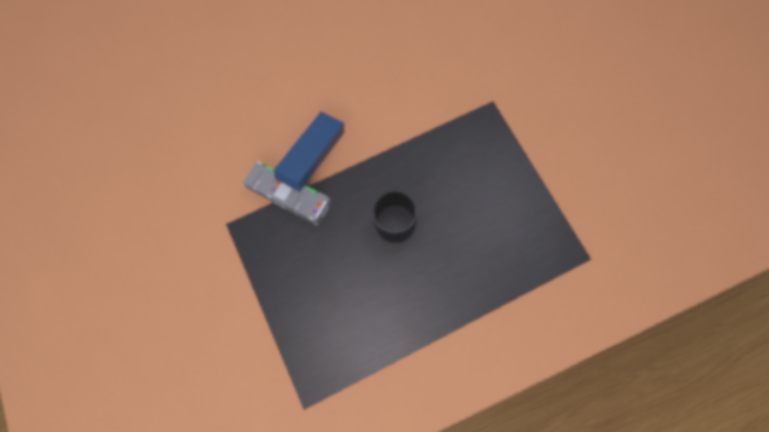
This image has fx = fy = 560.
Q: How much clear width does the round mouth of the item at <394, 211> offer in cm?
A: 5.6
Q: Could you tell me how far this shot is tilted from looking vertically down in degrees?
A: 17
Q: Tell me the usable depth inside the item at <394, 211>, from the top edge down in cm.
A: 5.7
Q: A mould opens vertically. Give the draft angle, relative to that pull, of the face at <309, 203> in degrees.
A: 89
